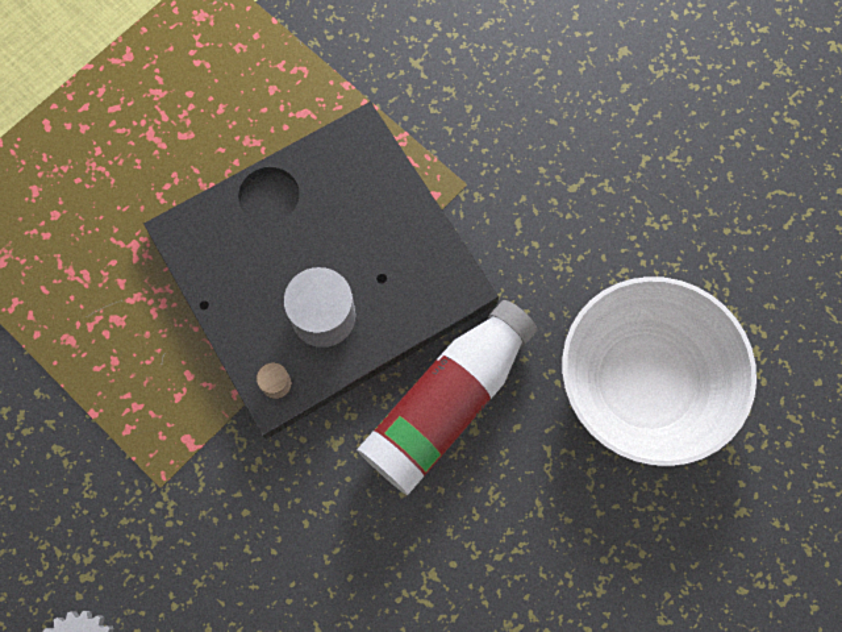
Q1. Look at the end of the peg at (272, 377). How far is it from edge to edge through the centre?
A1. 0.02m

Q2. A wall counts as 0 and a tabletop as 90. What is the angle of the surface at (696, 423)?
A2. 47 deg

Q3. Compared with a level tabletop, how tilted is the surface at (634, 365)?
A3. 0 deg

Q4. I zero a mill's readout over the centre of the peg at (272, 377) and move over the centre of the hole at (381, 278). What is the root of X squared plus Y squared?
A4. 0.10m

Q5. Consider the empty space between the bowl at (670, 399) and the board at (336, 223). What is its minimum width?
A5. 0.05m

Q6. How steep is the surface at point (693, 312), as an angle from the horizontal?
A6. 58 deg

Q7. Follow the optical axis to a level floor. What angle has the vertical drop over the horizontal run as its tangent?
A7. 74 deg

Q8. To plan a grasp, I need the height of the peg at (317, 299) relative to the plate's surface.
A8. 0.04m

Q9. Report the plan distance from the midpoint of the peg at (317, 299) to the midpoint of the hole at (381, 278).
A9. 0.05m

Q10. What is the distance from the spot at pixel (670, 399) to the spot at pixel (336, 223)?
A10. 0.25m

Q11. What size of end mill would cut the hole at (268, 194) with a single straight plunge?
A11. 0.04m

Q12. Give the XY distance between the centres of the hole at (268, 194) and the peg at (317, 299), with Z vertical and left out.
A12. 0.09m

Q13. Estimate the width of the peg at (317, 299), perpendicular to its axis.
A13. 0.04m

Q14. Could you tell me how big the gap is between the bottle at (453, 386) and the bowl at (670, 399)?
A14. 0.02m

